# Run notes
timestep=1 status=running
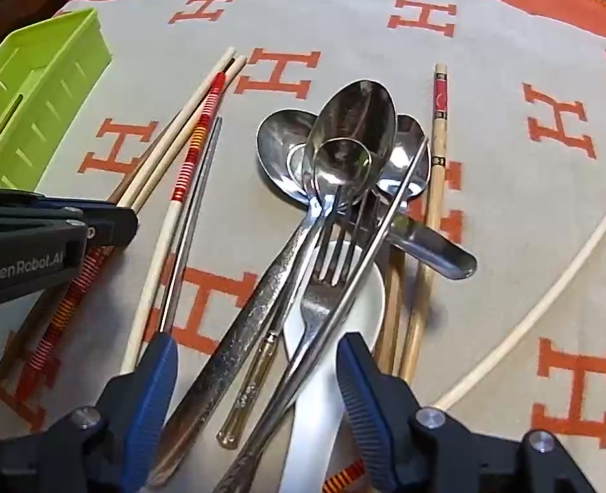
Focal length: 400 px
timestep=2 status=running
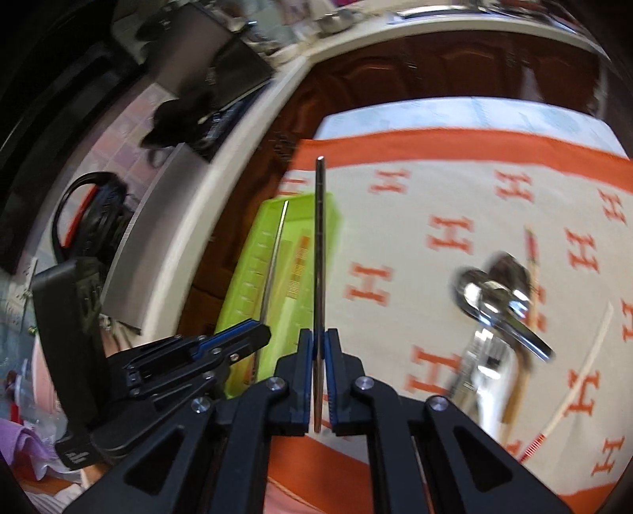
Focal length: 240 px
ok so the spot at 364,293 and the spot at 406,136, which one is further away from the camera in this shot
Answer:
spot at 406,136
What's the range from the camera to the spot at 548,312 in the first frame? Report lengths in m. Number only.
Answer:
0.149
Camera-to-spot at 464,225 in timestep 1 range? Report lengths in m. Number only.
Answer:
0.170
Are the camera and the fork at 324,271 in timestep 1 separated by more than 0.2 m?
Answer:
No
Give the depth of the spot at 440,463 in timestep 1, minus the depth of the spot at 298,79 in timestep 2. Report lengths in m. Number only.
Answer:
-0.485
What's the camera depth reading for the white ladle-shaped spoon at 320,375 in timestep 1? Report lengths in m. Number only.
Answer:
0.139
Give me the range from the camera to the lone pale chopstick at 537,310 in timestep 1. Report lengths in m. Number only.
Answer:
0.150
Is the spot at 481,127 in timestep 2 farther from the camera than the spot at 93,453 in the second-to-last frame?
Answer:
Yes
